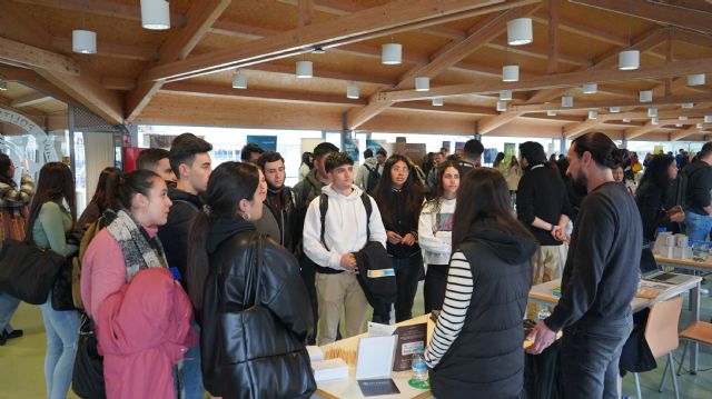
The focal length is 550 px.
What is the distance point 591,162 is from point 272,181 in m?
2.07

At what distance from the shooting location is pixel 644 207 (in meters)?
4.90

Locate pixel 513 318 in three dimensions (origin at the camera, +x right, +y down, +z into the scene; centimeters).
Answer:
(54, 40, 188)

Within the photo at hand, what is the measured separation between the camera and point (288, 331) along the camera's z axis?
184cm

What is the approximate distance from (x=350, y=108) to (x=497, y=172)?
11.7m

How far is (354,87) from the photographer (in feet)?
35.6

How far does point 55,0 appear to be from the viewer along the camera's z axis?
5.84m

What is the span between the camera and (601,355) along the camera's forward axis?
2.24 metres

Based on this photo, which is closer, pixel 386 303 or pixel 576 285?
pixel 576 285

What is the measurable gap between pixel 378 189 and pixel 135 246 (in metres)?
2.12

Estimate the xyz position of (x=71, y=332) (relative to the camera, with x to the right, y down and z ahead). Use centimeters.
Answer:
(-157, 74, 305)

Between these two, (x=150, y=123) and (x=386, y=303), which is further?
(x=150, y=123)

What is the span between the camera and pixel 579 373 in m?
2.26

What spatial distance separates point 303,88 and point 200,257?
33.6ft

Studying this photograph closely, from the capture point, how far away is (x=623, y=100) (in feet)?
45.5

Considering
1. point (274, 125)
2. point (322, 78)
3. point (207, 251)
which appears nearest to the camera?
point (207, 251)

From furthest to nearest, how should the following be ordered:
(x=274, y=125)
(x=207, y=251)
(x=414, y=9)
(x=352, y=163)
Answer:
1. (x=274, y=125)
2. (x=414, y=9)
3. (x=352, y=163)
4. (x=207, y=251)

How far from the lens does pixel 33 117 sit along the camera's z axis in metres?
7.45

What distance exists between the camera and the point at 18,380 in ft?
12.8

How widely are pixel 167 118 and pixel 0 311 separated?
7.33m

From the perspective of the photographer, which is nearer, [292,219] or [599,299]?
[599,299]

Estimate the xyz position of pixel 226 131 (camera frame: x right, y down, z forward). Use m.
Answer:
(-2.82, -1.48, 12.04)

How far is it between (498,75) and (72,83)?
8.82 m
